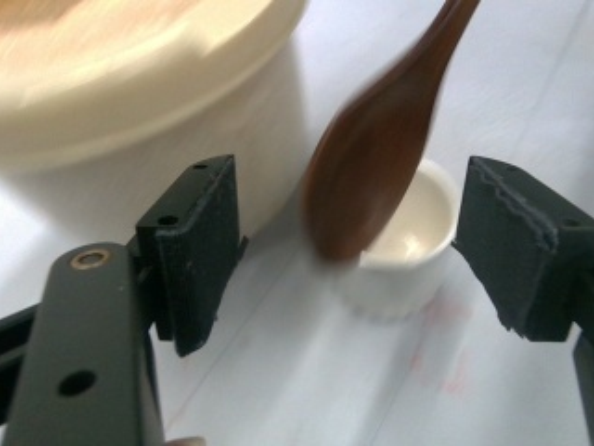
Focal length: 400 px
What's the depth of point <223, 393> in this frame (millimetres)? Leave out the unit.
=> 220
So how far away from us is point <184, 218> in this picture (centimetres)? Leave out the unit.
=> 8.3
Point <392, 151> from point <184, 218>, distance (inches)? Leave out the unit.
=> 3.1
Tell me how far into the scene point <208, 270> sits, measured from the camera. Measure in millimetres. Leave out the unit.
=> 91
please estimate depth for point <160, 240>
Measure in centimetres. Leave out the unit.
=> 7.9
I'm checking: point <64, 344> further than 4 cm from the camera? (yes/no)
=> yes
